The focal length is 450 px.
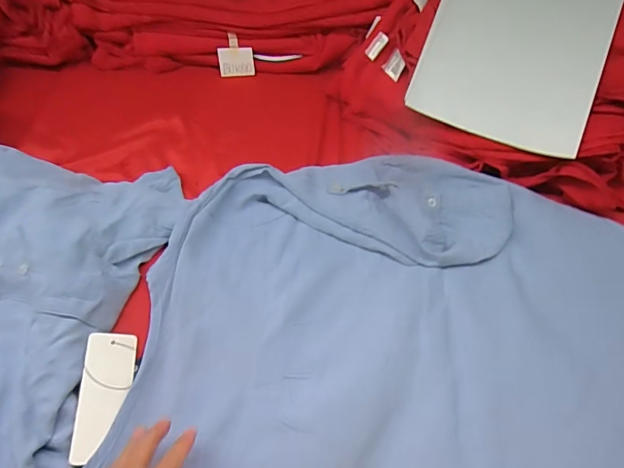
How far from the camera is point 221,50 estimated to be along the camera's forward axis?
0.697 metres

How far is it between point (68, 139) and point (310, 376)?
1.563ft

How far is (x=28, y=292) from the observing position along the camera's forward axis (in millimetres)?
459

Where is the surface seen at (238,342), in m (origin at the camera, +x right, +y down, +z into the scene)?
(-0.076, 0.113, 0.470)

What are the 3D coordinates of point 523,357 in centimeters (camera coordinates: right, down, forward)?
(21.1, 12.3, 45.1)

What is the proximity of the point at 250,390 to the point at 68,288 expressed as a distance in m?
0.210

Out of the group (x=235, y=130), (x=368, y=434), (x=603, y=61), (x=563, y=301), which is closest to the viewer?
(x=368, y=434)

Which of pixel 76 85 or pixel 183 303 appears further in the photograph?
pixel 76 85

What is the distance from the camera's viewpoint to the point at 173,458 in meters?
0.359

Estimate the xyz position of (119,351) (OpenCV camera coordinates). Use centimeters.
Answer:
(-19.4, 11.9, 45.9)

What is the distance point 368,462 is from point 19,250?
41.1cm

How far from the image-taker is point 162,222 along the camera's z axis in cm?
53.3

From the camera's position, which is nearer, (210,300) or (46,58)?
(210,300)

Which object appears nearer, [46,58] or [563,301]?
[563,301]

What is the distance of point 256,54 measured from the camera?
70.6 centimetres

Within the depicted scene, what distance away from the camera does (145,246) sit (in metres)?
0.518

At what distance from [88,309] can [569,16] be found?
2.198 ft

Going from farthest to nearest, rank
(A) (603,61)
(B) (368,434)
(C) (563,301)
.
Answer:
(A) (603,61) > (C) (563,301) > (B) (368,434)

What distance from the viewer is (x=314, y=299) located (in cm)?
49.4

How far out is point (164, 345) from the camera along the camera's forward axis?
0.466m

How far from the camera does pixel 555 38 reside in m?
0.572

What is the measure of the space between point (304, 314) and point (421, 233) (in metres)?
0.156

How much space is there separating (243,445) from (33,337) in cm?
23.3
